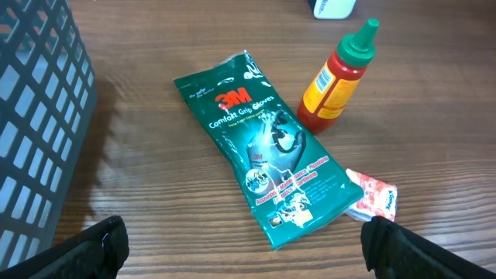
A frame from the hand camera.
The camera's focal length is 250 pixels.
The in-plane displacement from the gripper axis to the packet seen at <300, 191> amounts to 0.07 metres right and 0.13 metres down.
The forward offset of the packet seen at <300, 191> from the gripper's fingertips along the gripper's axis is 0.19 metres.
